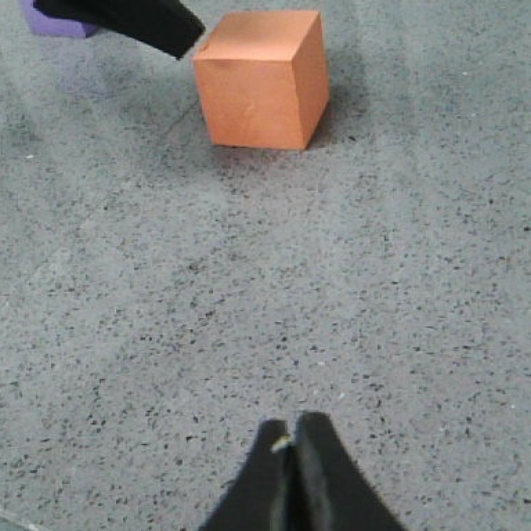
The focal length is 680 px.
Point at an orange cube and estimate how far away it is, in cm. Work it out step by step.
Location: (260, 64)
Edge pixels: (261, 11), (261, 147)
Span in pixels = 147 - 11 = 136 px
Real span ≈ 8.1 cm
Distance from the camera = focal length × real span / span in pixels = 680 × 8.1 / 136 = 40.5 cm
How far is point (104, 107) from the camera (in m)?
0.483
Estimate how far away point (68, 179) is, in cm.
42.6
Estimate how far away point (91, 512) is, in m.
0.263
